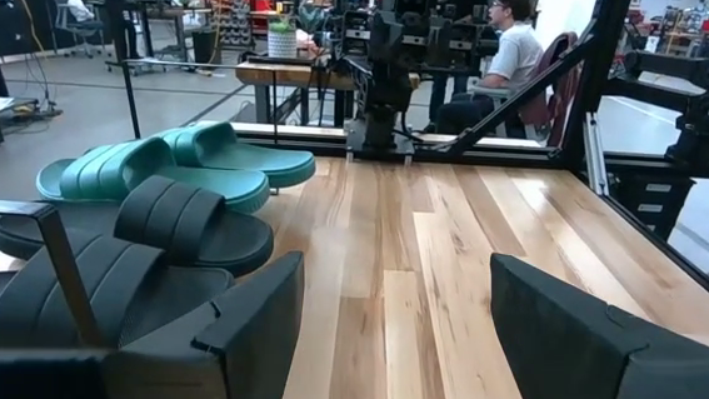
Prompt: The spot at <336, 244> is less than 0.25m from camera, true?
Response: No

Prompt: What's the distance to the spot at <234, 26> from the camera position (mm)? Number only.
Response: 5654

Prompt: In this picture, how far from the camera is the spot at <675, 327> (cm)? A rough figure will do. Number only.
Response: 38

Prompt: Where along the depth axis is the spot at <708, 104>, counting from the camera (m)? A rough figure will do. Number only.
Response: 0.70

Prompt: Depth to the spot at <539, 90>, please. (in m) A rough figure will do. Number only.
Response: 0.69

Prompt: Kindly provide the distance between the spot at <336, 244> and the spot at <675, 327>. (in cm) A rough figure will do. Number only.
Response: 36

